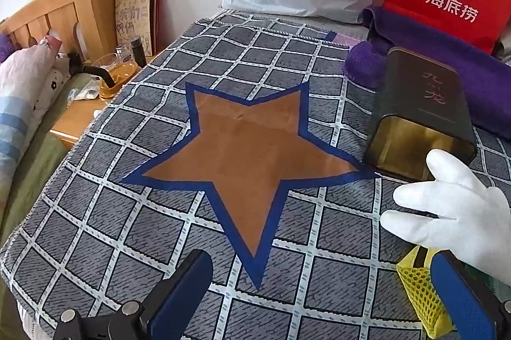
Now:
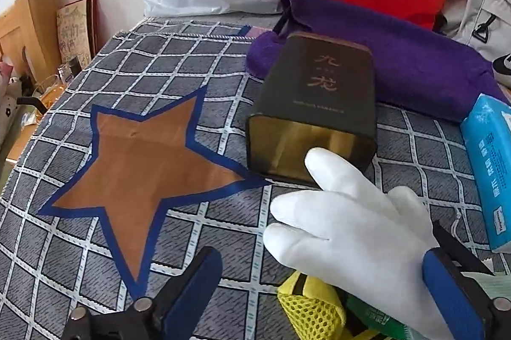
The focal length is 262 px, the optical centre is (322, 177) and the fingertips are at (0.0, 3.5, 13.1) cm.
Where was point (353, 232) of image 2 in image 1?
[474, 214]
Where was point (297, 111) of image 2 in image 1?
[422, 117]
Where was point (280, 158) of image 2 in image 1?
[386, 156]
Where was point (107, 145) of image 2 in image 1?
[210, 123]
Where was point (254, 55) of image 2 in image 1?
[353, 61]
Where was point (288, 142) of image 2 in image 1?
[394, 142]
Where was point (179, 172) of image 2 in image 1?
[295, 157]
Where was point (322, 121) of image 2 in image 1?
[441, 128]
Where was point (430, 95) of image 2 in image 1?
[493, 115]
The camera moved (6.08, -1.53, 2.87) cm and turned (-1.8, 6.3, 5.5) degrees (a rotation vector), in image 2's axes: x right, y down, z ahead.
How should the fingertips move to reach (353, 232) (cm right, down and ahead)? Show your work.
Same point in image 1: (474, 214)
Lens distortion: too large to triangulate
Estimated depth ≈ 11.3 cm
Right of the camera = (x - centre x) × depth / focal length = (353 - 322) × 11.3 / 262 = 1.3 cm
Down from the camera = (y - centre y) × depth / focal length = (232 - 177) × 11.3 / 262 = 2.4 cm
From the fingertips = (right, down, depth) - fingertips = (1.3, 2.4, 11.3) - (0.0, 3.5, 13.1) = (1.3, -1.1, -1.8) cm
Between the fingers? maybe
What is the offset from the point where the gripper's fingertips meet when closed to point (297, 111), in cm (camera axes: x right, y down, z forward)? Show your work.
Same point in image 1: (422, 117)
Lens distortion: too large to triangulate
Estimated depth ≈ 14.6 cm
Right of the camera = (x - centre x) × depth / focal length = (297 - 322) × 14.6 / 262 = -1.4 cm
Down from the camera = (y - centre y) × depth / focal length = (111 - 177) × 14.6 / 262 = -3.7 cm
From the fingertips = (right, down, depth) - fingertips = (-1.4, -3.7, 14.6) - (0.0, 3.5, 13.1) = (-1.4, -7.2, 1.5) cm
Between the fingers? no
